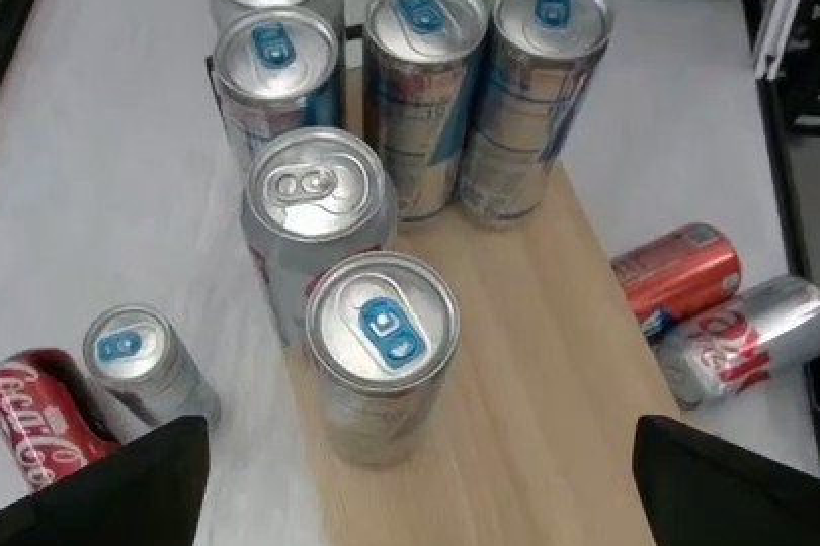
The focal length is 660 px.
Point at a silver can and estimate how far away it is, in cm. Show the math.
Location: (553, 19)
Edges: (480, 89), (577, 108)
Apparent size = sqrt((577 - 480)**2 + (108 - 89)**2) = 99 px
True size ~ 4.5 cm
Distance = focal length * true size / apparent size = 660 * 4.5 / 99 = 30.0 cm
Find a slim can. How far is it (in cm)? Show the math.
Location: (426, 15)
Edges: (365, 100), (470, 100)
Apparent size = 470 - 365 = 105 px
True size ~ 4.8 cm
Distance = focal length * true size / apparent size = 660 * 4.8 / 105 = 30.2 cm
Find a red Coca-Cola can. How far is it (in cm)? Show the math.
Location: (679, 271)
Edges: (662, 237), (699, 311)
Apparent size = sqrt((699 - 662)**2 + (311 - 237)**2) = 83 px
True size ~ 6.1 cm
Distance = focal length * true size / apparent size = 660 * 6.1 / 83 = 48.5 cm
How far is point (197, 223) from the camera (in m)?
0.562
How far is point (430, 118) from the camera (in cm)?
29.7
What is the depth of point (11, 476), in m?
0.480
